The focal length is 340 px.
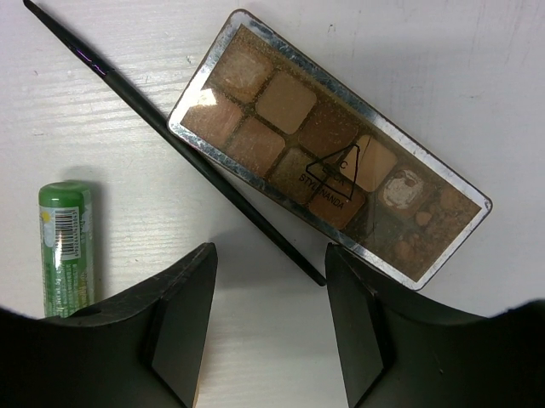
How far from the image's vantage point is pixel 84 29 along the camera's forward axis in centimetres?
12.3

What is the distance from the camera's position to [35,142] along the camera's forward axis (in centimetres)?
13.4

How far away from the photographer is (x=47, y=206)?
126 millimetres

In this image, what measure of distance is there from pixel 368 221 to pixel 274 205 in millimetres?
40

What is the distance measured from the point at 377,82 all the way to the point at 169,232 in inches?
4.21

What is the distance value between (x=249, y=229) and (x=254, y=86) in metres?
0.060

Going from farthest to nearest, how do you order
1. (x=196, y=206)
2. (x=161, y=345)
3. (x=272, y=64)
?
(x=196, y=206) > (x=272, y=64) > (x=161, y=345)

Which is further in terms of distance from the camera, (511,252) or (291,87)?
(511,252)

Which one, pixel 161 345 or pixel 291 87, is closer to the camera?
pixel 161 345

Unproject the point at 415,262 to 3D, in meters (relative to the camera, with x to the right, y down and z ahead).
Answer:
(0.064, 0.026, 0.145)

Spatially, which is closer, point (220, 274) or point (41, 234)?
point (41, 234)

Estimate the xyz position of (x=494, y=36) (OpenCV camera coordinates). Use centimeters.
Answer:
(8.7, -6.4, 12.8)

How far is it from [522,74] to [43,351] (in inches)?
6.83

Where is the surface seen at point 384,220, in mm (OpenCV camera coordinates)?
(48, 7, 140)

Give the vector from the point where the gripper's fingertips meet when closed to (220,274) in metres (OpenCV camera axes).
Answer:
(-0.022, 0.012, 0.004)

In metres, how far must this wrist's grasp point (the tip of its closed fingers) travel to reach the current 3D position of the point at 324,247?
0.025

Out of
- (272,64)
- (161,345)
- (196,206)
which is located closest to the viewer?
(161,345)

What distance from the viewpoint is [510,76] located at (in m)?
0.133

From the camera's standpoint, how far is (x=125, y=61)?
0.416ft

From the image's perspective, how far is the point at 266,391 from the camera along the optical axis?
173mm

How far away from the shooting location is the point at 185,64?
12.8cm

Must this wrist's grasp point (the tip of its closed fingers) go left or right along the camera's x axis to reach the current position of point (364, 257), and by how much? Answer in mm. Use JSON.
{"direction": "right", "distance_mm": 41}

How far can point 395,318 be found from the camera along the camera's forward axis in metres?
0.064

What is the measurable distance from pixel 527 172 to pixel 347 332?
111 millimetres

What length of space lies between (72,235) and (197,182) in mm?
53

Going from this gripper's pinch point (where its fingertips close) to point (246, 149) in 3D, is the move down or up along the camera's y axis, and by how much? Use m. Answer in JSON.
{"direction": "up", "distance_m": 0.042}

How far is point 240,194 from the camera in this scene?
0.143 meters
